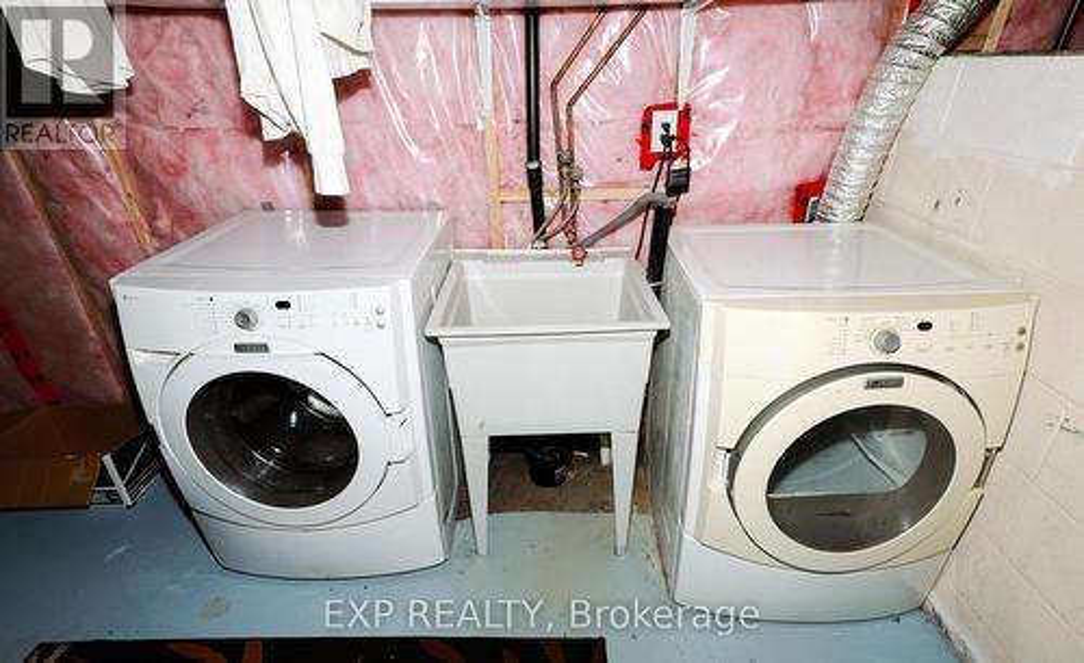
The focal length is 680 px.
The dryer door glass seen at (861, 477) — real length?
I'd put the dryer door glass seen at (861, 477) at 0.45 meters.
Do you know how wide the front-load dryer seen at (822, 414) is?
It's about 0.75 meters across.
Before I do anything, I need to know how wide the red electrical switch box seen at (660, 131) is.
That'd be about 0.14 meters.
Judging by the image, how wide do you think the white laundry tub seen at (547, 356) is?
0.54 meters wide.
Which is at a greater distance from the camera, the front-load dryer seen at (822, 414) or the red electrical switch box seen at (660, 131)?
The red electrical switch box lies farther out.
